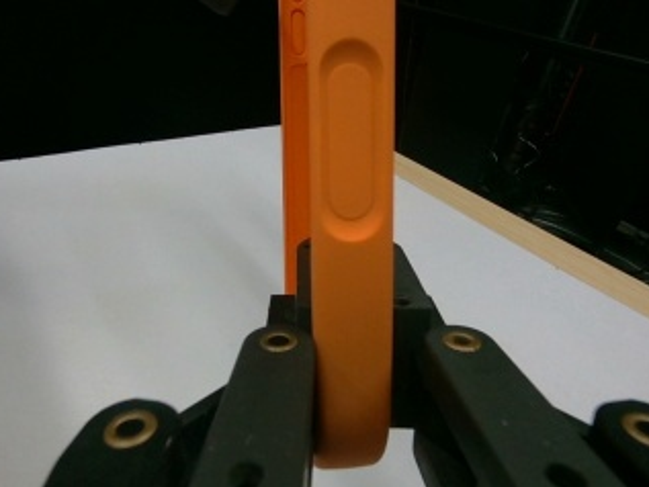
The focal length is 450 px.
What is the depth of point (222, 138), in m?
0.569
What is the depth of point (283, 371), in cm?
6.6
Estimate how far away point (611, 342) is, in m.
0.329
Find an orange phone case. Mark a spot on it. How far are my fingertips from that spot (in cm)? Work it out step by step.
Where the fingertips would meet: at (343, 270), depth ≈ 11.2 cm
Orange phone case: at (349, 25), depth ≈ 6.3 cm
Forward = object depth - fingertip depth = 6.3 - 11.2 = -4.9 cm
Right of the fingertips ≈ -0.3 cm
Down from the fingertips ≈ -3.8 cm
Total distance = √(forward² + right² + down²) = √((-4.9)² + (-0.3)² + (-3.8)²) = 6.2 cm
